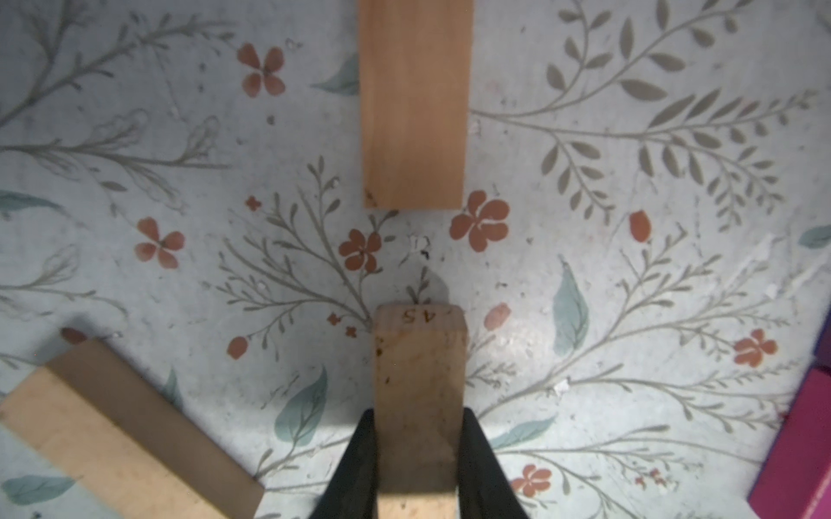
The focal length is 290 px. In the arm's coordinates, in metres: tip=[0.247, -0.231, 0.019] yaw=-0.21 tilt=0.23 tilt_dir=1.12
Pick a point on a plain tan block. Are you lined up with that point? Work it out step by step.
Plain tan block: at (420, 360)
Where the gripper would land: (415, 422)
Offset right in the picture ≈ 0.001 m
Offset up in the picture ≈ 0.029 m
Picture right, in the arm's axes = (cos(yaw), sin(yaw)) = (cos(-0.21), sin(-0.21)) = (0.978, -0.208)
Picture up, in the arm's axes = (-sin(yaw), cos(yaw)) = (0.208, 0.978)
Move = offset right * picture right + offset up * picture up = 0.001 * (0.978, -0.208) + 0.029 * (0.208, 0.978) = (0.007, 0.028) m
Goal = tip + move = (0.247, -0.231) + (0.007, 0.028) = (0.254, -0.203) m
Length of the move = sqrt(0.007^2 + 0.028^2) = 0.029 m
Lined up (within 0.02 m)? 0.029 >= 0.02, so no
